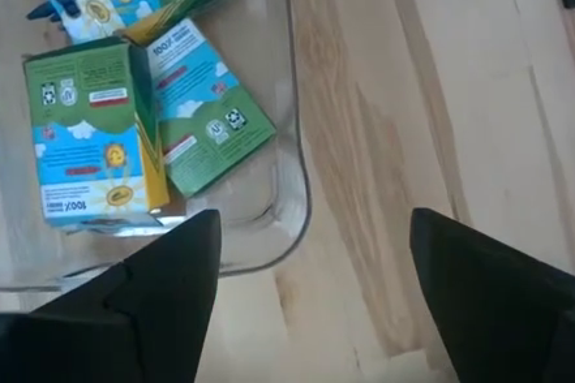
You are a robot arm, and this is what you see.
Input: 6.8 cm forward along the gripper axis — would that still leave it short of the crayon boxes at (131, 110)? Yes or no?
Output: yes
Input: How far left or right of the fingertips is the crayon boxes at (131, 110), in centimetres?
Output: left: 9.7
